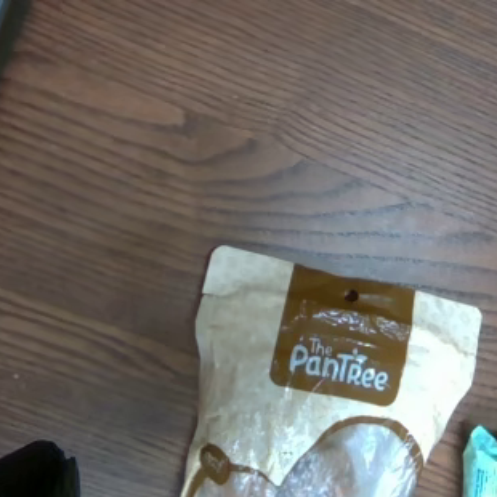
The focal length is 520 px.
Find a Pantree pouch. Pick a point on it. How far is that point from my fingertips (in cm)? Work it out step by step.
Where the fingertips would meet: pixel (316, 473), depth ≈ 9.5 cm
Pantree pouch: pixel (339, 355), depth ≈ 27.0 cm
Forward = object depth - fingertip depth = 27.0 - 9.5 = 17.5 cm
Right of the fingertips ≈ 1.0 cm
Down from the fingertips ≈ 0.0 cm
Straight-line distance = √(forward² + right² + down²) = √(17.5² + 1.0² + 0.0²) = 17.5 cm
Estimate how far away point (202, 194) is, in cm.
28.5
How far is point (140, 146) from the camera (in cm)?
27.9
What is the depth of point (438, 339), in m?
0.288
